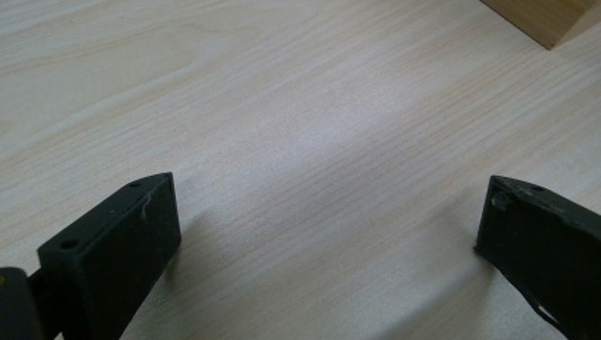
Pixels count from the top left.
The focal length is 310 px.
Between the point at x=17, y=163 and the point at x=258, y=20, the lens is nearest to the point at x=17, y=163.
The camera sees the point at x=50, y=183 at a depth of 104 millimetres.
The depth at the point at x=23, y=235 is 97 millimetres.
Along the camera's viewing axis, the point at x=255, y=119 is 115 millimetres out.
The point at x=258, y=20 and the point at x=342, y=84 sit about 53 millimetres from each other.
